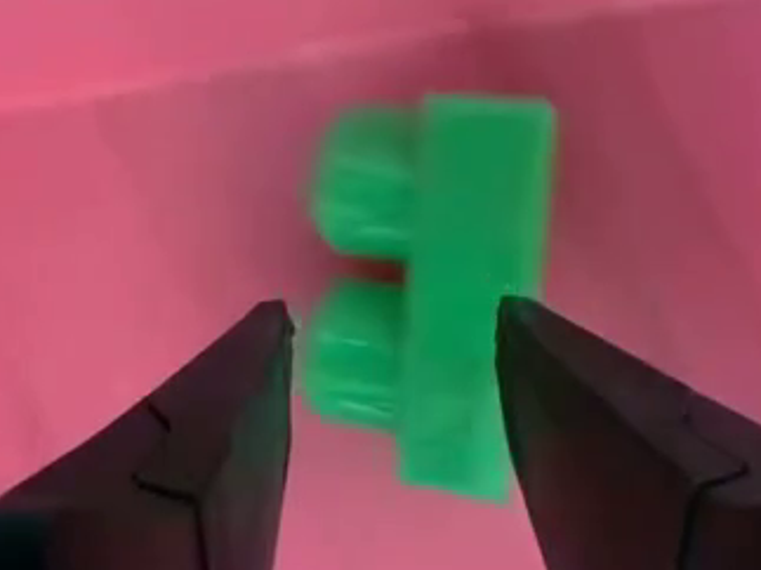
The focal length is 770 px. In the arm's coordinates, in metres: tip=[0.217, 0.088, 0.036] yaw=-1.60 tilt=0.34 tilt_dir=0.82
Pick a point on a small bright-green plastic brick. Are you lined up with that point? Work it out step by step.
Small bright-green plastic brick: at (437, 173)
Spot straight below the gripper: (431, 296)
Gap right in the picture ≈ 0.000 m
Gap up in the picture ≈ 0.021 m
Picture right, in the arm's axes = (cos(yaw), sin(yaw)) = (cos(-1.60), sin(-1.60)) = (-0.029, -1.000)
Picture up, in the arm's axes = (-sin(yaw), cos(yaw)) = (1.000, -0.029)
Move = gap right × picture right + gap up × picture up = 0.000 × (-0.029, -1.000) + 0.021 × (1.000, -0.029) = (0.021, -0.001) m
Target = tip + move = (0.217, 0.088) + (0.021, -0.001) = (0.238, 0.087) m
Distance to move = √(0.021² + (-0.001)²) = 0.021 m
Lined up (within 0.02 m)? 0.021 ≥ 0.02, so no
